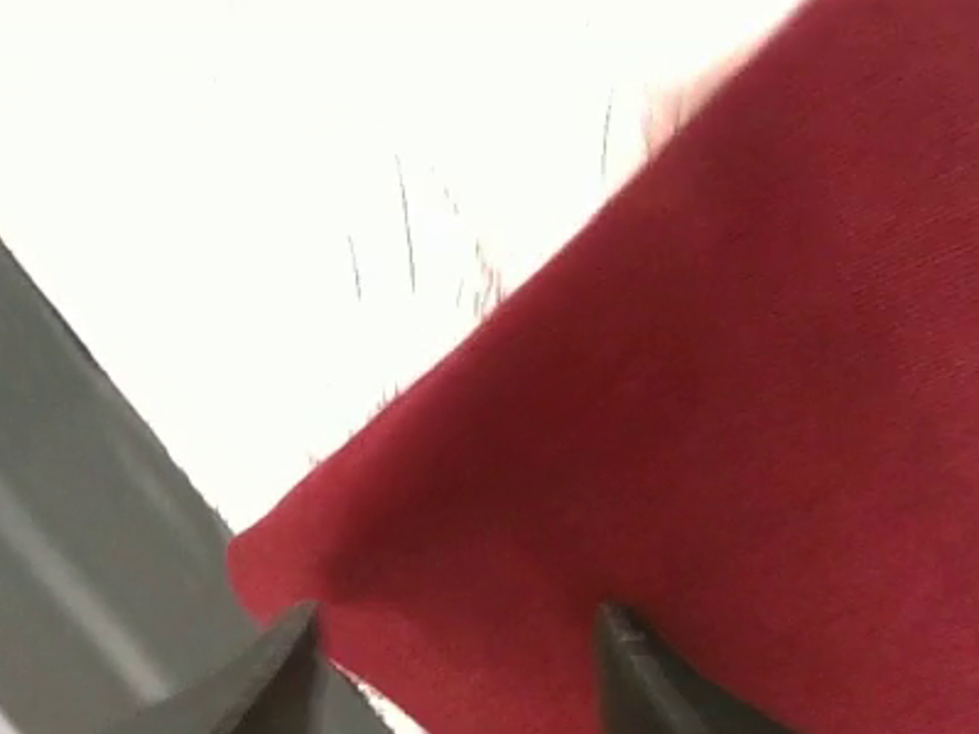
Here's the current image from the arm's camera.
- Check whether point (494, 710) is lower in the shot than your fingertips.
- yes
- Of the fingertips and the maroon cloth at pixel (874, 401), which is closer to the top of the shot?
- the maroon cloth at pixel (874, 401)
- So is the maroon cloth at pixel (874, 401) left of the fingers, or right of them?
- right
